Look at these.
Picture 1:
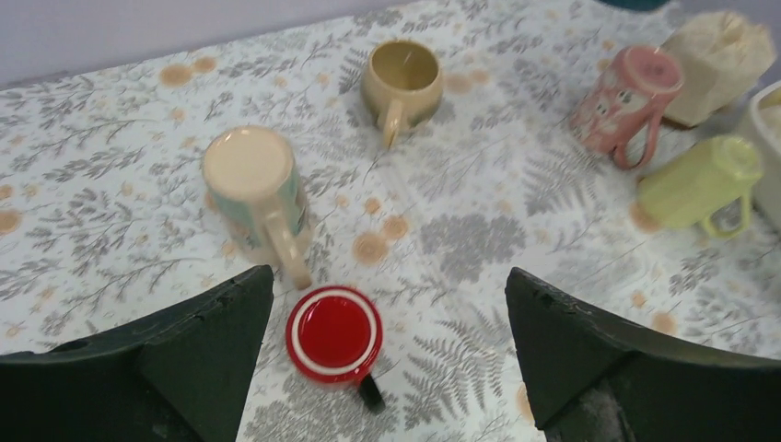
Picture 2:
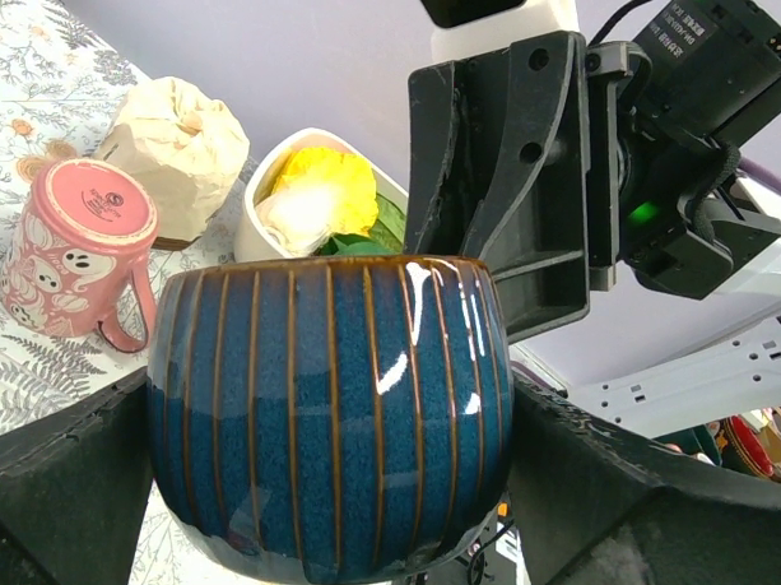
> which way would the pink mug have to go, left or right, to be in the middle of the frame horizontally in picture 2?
right
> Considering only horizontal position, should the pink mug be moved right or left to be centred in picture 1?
left
